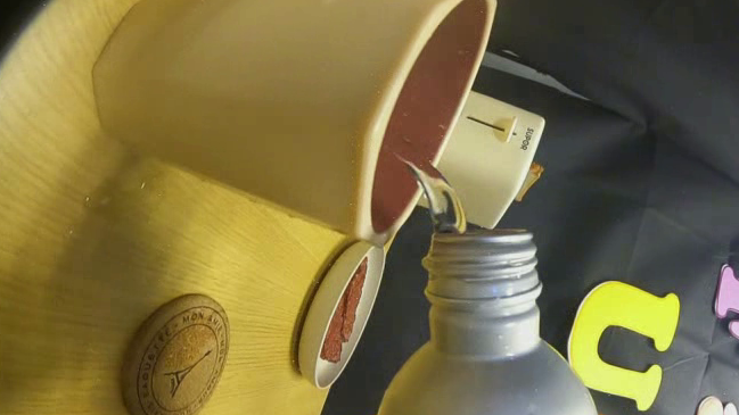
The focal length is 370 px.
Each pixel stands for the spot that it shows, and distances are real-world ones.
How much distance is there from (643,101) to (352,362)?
3.327 feet

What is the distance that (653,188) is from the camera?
0.750 m

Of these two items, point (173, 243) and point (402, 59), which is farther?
point (173, 243)

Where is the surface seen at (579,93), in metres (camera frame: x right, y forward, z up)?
(0.532, 0.861, 0.383)

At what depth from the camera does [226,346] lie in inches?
8.17

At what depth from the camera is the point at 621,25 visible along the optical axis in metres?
0.633

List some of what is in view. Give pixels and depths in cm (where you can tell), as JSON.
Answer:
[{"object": "stamped design", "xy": [178, 363], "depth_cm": 16.4}, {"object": "pale wooden table", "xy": [42, 298]}]

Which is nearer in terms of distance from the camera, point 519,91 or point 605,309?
point 605,309

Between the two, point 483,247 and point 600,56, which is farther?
point 600,56

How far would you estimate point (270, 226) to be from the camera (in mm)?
233

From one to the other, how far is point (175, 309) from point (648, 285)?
34.52 inches

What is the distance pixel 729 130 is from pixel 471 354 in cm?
113.4

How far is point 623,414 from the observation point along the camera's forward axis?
0.533 meters

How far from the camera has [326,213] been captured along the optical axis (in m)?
0.070

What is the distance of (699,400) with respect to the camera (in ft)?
1.695

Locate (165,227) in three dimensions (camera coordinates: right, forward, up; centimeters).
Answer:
(-9.1, 14.7, -0.5)

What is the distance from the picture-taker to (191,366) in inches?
6.89

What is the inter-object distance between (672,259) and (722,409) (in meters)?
0.531
